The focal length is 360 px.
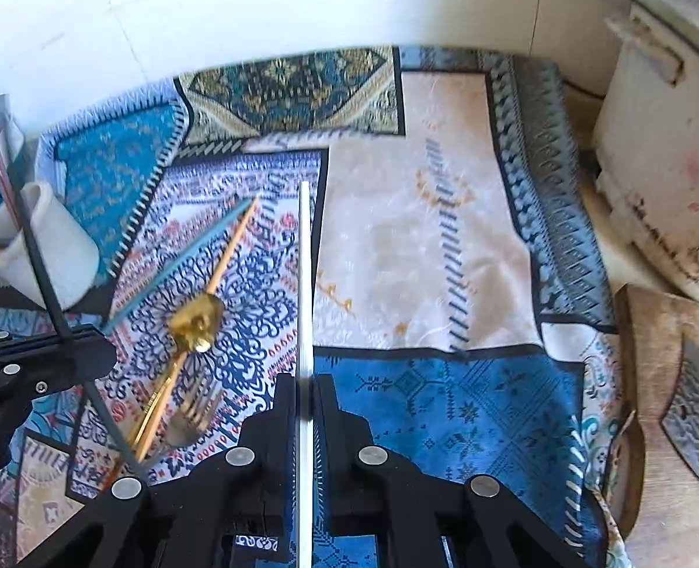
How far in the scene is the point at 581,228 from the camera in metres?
0.278

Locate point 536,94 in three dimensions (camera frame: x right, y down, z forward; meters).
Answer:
(0.199, -0.192, 0.297)

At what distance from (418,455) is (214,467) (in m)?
0.159

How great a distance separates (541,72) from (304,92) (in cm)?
25.9

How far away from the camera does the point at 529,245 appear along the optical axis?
0.262 m

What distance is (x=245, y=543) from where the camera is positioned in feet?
0.558

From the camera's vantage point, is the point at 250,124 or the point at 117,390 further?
the point at 250,124

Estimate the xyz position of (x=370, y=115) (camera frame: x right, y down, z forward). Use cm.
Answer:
(2.7, -17.6, 35.1)

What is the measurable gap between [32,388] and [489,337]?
9.78 inches

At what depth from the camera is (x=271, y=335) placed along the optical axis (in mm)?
235

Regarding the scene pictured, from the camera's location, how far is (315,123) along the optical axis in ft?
1.157

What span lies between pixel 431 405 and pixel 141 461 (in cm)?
19.6

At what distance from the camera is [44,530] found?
0.154 meters

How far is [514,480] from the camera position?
0.184m

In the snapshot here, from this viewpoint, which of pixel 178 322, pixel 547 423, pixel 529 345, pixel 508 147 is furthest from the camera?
pixel 508 147

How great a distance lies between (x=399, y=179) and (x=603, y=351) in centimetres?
21.8

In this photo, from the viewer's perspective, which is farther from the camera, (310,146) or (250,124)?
(250,124)

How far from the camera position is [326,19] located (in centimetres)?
29.1

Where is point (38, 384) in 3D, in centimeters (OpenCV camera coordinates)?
(-10.9, 3.6, 8.9)

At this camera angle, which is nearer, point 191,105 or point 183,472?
point 183,472

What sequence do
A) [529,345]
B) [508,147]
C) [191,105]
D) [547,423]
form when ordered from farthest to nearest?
[191,105], [508,147], [529,345], [547,423]

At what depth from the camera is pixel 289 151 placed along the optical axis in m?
0.330
